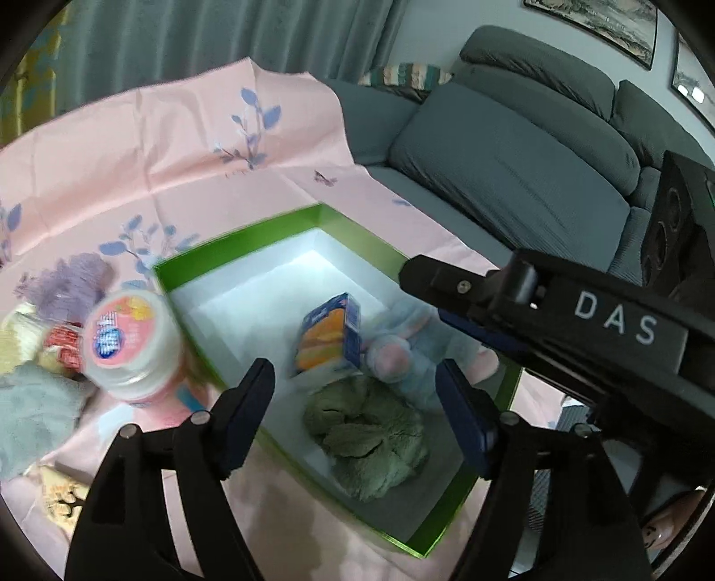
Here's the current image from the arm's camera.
1. Let me know the depth of the spot at pixel (292, 433).
A: 18.5 cm
B: 34.9 cm
A
2. How far is the spot at pixel (174, 230) from the spot at pixel (250, 363)?
A: 46.7 cm
B: 5.7 cm
C: 23.1 cm
D: 11.4 cm
C
3. I'd like the distance from the camera to the spot at pixel (309, 273).
A: 8.4 cm
B: 31.6 cm
C: 16.3 cm
B
4. Checking: how far is the spot at pixel (173, 223) from my camera right now?
A: 65.4 cm
B: 31.6 cm
C: 135.4 cm
B
5. How far back from the lens is the spot at pixel (250, 363)?
A: 7.7 cm
B: 22.0 cm
C: 37.2 cm
D: 13.0 cm
B
